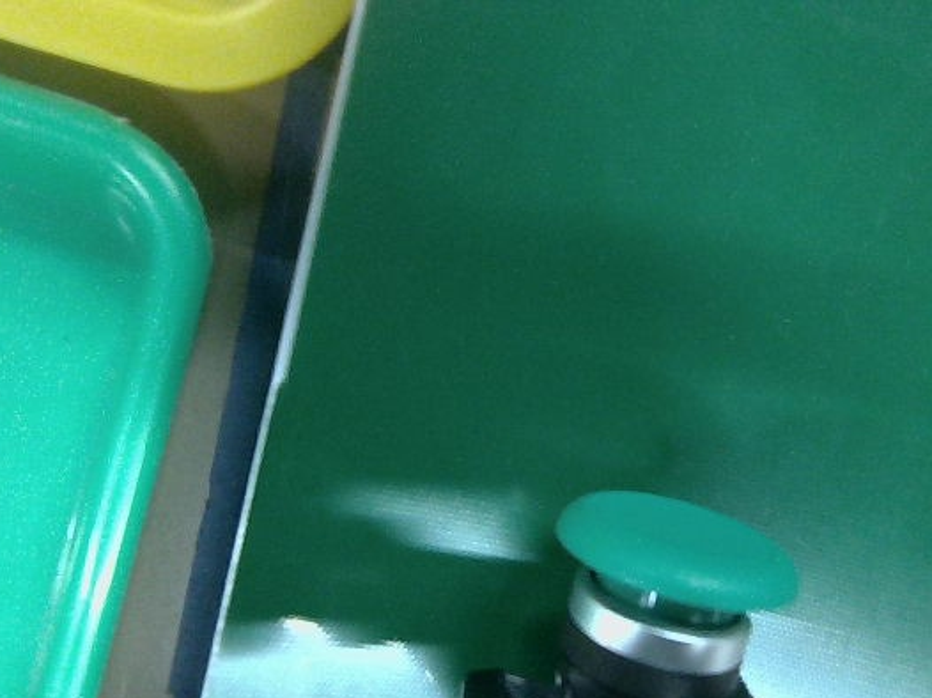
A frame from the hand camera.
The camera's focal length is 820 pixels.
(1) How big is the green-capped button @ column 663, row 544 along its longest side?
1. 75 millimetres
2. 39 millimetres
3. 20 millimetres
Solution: 2.
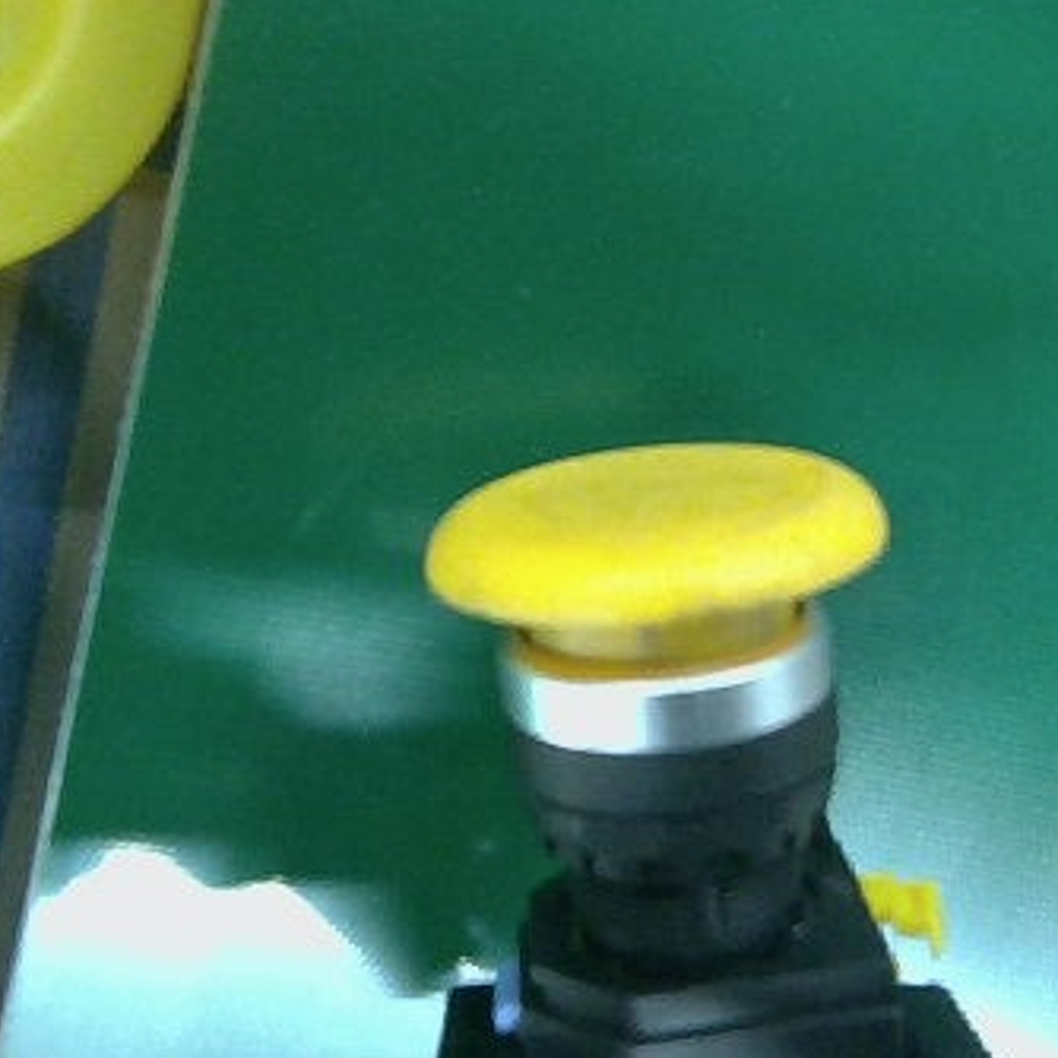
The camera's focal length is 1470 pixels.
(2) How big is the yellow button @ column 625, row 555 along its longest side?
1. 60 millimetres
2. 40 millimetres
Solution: 2.
